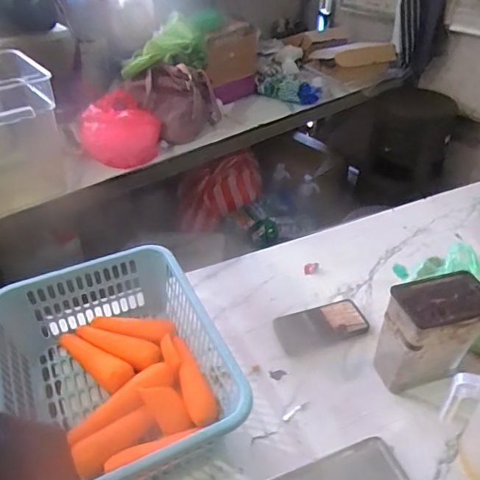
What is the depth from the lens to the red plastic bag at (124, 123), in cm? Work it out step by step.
Edges: (78, 130), (160, 130)
Actual span parallel to the image plane ≈ 24.9 cm
Apparent span = 160 - 78 = 82 px
Focal length ≈ 450 px
Distance from the camera = focal length · actual span / apparent span = 450 · 24.9 / 82 = 136.6 cm
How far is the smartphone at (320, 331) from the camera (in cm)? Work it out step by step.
Edges: (278, 340), (361, 312)
Actual span parallel to the image plane ≈ 16.3 cm
Apparent span = √((361 - 278)² + (340 - 312)²) = 88 px
Distance from the camera = focal length · actual span / apparent span = 450 · 16.3 / 88 = 83.4 cm
